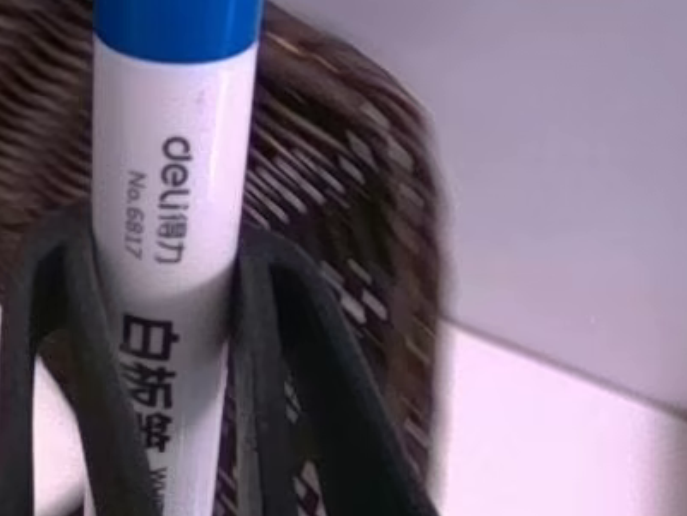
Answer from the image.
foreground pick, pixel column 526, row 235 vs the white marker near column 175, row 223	the white marker near column 175, row 223
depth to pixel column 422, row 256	9.9 inches
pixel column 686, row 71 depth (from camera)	10.3 inches
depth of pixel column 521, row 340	16.0 inches
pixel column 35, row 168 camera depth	11.1 inches
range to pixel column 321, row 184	10.3 inches
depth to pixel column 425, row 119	11.3 inches
